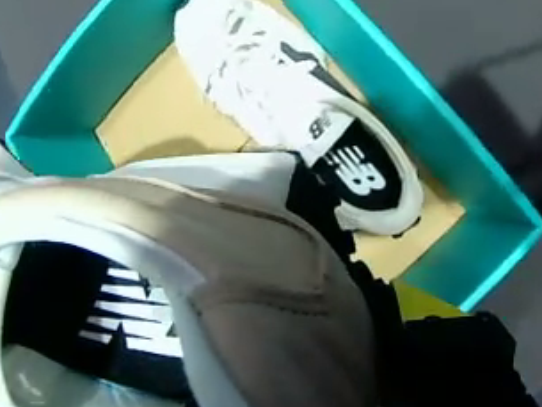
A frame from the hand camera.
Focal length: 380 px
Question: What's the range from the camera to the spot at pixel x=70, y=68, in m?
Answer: About 0.291 m

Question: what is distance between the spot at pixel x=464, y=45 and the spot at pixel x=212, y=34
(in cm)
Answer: About 26.0 cm

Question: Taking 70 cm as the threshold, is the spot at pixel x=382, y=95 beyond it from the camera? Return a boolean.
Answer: False

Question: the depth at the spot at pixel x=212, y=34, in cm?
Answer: About 30.2 cm

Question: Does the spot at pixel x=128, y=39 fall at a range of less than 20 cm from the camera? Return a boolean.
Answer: False

